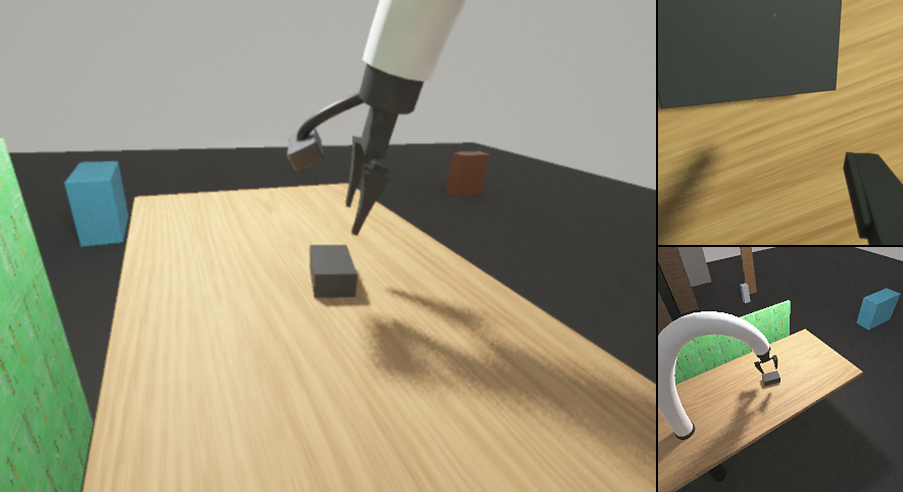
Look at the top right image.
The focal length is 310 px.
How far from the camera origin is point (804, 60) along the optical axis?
16.1cm

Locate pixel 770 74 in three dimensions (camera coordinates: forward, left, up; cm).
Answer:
(16.1, 0.5, 2.5)

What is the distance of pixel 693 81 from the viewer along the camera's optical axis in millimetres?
155

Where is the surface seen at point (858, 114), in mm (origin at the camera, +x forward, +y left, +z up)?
(230, -57, 6)

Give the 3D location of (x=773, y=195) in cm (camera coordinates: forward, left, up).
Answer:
(25.1, 0.6, -5.9)

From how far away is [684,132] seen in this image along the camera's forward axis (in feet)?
0.688

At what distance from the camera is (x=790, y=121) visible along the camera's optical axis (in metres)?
0.222

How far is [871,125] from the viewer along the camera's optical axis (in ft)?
0.779

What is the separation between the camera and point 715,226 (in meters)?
0.255

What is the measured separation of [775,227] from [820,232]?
44 millimetres

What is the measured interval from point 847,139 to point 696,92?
128 mm

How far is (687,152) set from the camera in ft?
0.713

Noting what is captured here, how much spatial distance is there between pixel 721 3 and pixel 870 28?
10.5cm

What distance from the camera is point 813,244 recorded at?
0.288 metres

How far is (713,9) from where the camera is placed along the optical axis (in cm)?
14.1
